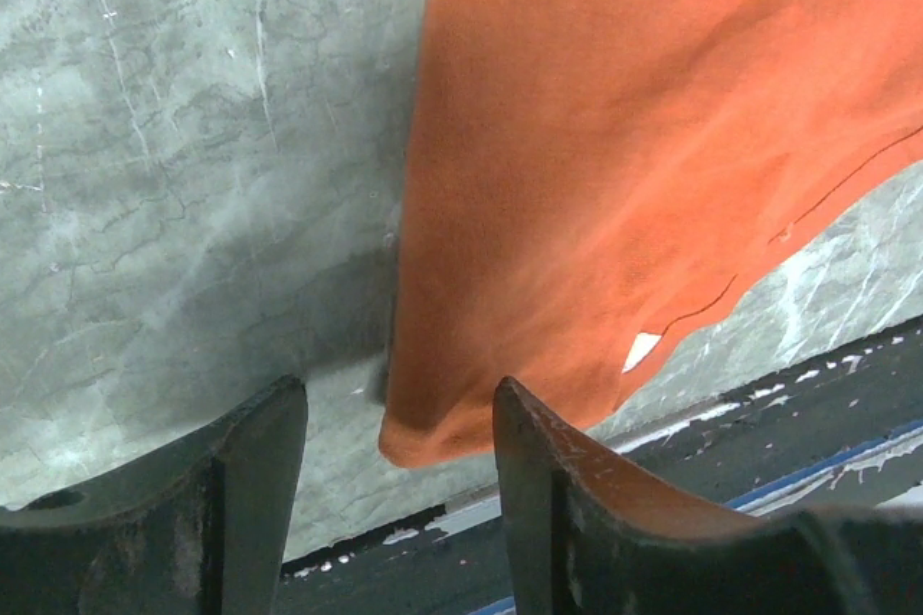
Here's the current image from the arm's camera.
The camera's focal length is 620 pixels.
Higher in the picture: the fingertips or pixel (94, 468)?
The fingertips.
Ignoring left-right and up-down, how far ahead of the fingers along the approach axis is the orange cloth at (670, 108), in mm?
37
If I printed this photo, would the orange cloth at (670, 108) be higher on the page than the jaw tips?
Yep.
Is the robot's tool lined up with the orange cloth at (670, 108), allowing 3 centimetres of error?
Nope.
